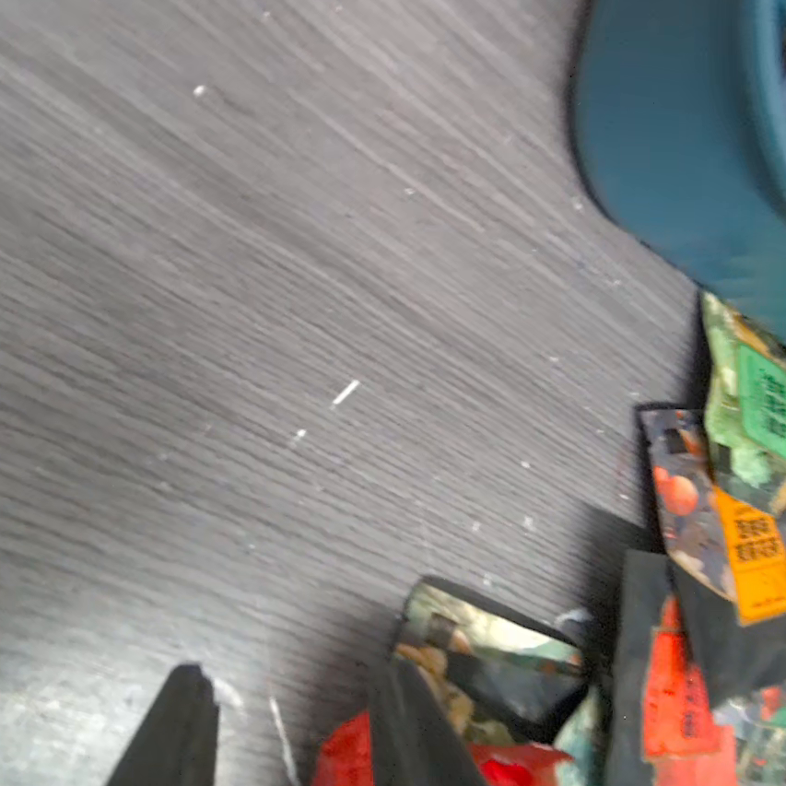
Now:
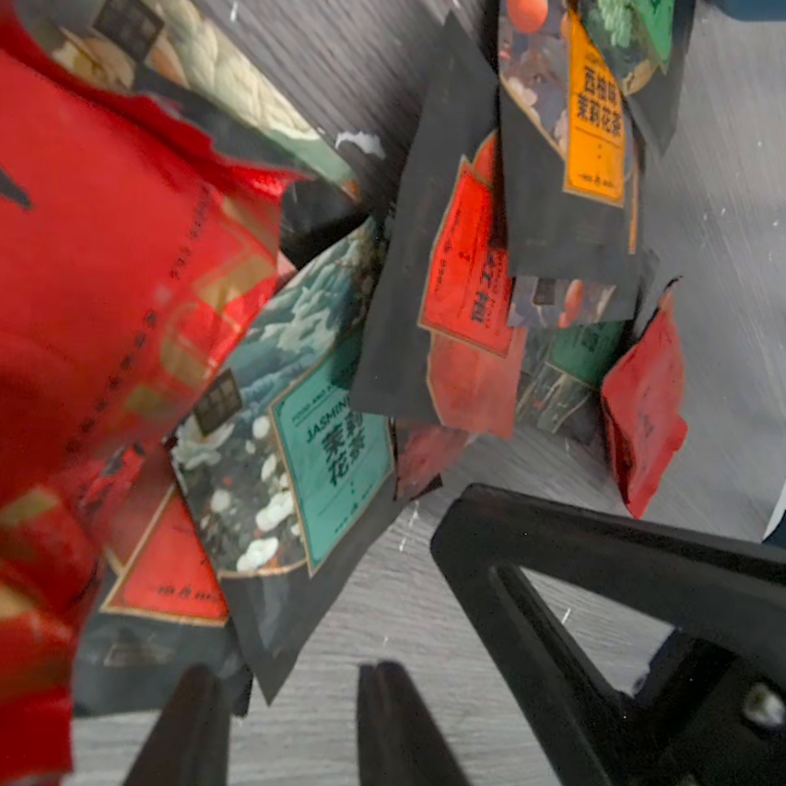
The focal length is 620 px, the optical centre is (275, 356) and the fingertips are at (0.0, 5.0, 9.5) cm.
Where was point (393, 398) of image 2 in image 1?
out of view
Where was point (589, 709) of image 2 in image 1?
out of view
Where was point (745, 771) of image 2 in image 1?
out of view
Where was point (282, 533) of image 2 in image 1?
out of view
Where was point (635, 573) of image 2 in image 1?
out of view
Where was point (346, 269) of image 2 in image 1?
[584, 733]
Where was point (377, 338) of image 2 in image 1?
[614, 776]
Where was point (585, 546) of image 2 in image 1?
out of view
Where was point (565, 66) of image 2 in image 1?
[719, 530]
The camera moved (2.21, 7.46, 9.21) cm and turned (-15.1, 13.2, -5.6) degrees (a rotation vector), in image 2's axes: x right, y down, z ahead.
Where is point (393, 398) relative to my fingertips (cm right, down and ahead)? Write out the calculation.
Same point in image 1: out of view, so can't triangulate
Depth by eye ≈ 13.8 cm
Right of the camera = (x - centre x) × depth / focal length = (393 - 275) × 13.8 / 620 = 2.6 cm
Down from the camera = (y - centre y) × depth / focal length = (398 - 356) × 13.8 / 620 = 0.9 cm
From the fingertips = (right, down, depth) - fingertips = (2.6, 0.9, 13.8) - (0.0, 5.0, 9.5) = (2.6, -4.1, 4.3) cm
Between the fingers? no
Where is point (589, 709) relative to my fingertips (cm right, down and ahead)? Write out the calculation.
Same point in image 1: out of view, so can't triangulate
Depth by eye ≈ 12.5 cm
Right of the camera ≈ 6.3 cm
Down from the camera ≈ 6.7 cm
From the fingertips = (right, down, depth) - fingertips = (6.3, 6.7, 12.5) - (0.0, 5.0, 9.5) = (6.3, 1.7, 3.0) cm
Between the fingers? no
